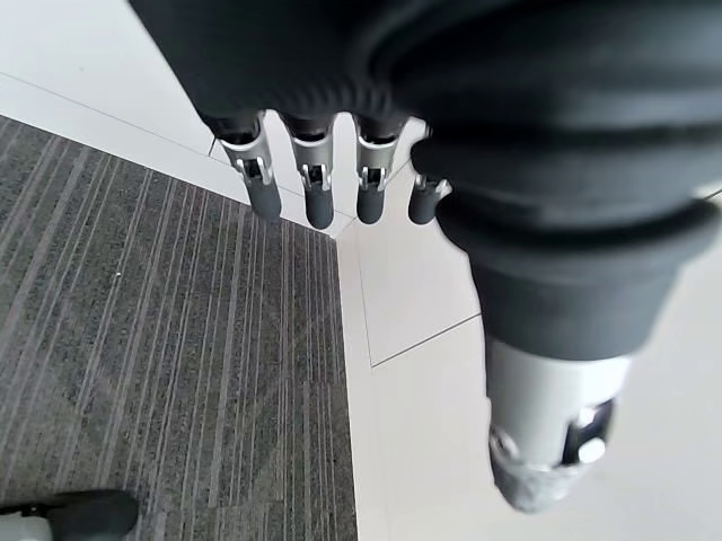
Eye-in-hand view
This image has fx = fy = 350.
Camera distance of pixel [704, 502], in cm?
30 centimeters
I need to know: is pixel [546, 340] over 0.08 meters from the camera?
nope
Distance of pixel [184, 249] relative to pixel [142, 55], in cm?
33 centimeters
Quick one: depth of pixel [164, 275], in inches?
26 inches
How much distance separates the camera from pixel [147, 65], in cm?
58 centimeters
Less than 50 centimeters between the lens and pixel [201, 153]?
nope
